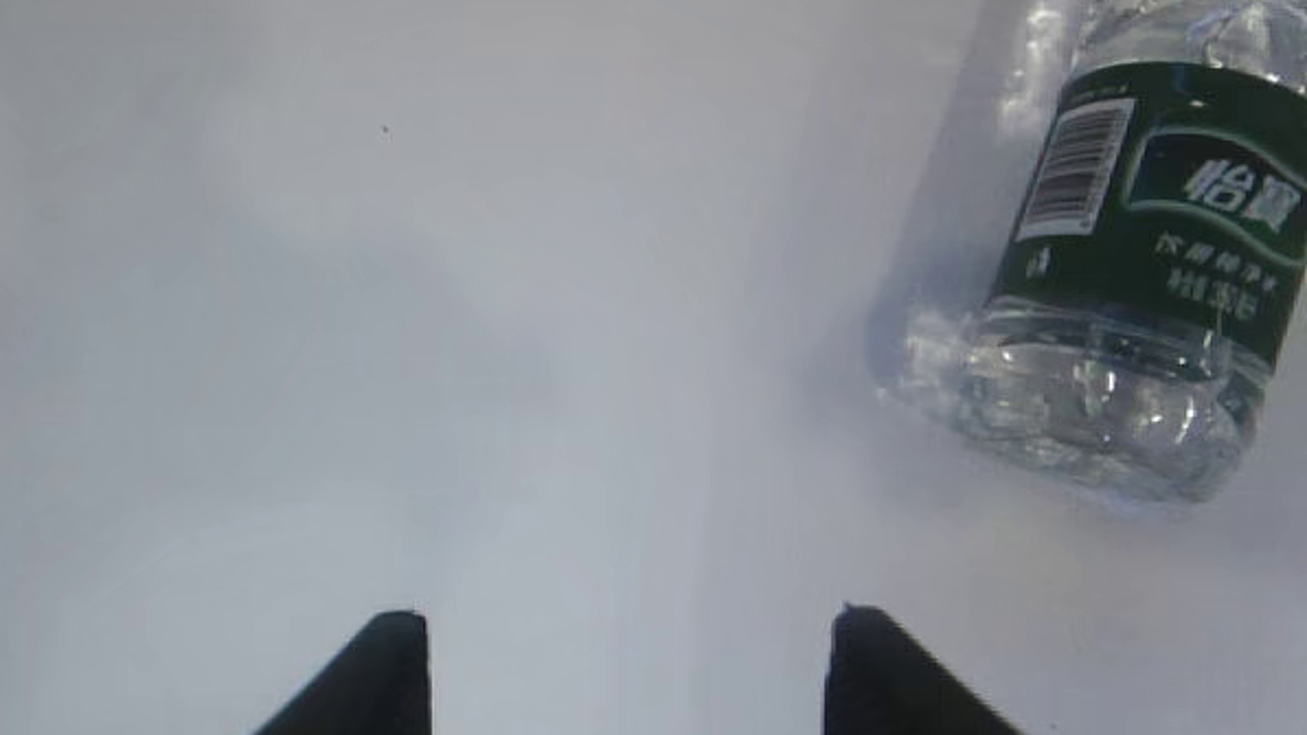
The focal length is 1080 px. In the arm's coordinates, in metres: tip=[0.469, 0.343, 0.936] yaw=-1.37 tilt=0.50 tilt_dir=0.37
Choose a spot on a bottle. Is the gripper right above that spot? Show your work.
Bottle: pixel (1121, 244)
Spot straight below the gripper: (672, 606)
Offset right in the image: about 0.093 m
Offset up in the image: about 0.078 m
Image right, in the arm's axes = (cos(yaw), sin(yaw)) = (cos(-1.37), sin(-1.37)) = (0.199, -0.980)
Image up, in the arm's axes = (-sin(yaw), cos(yaw)) = (0.980, 0.199)
Move = offset right * image right + offset up * image up = 0.093 * (0.199, -0.980) + 0.078 * (0.980, 0.199) = (0.095, -0.076) m
Target = tip + move = (0.469, 0.343) + (0.095, -0.076) = (0.564, 0.267) m
Length of the move = sqrt(0.095^2 + (-0.076)^2) = 0.122 m
Lined up (within 0.02 m)? 0.122 >= 0.02, so no
